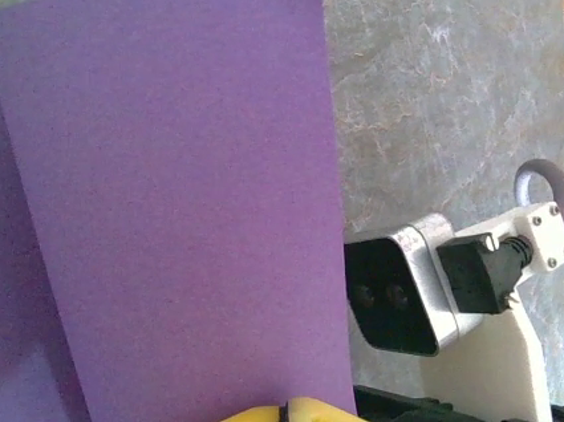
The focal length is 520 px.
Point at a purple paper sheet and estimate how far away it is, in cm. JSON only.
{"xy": [166, 100], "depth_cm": 7.6}
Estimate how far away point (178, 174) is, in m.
0.079
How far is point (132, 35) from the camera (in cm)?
7.2
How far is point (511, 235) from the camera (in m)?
0.161
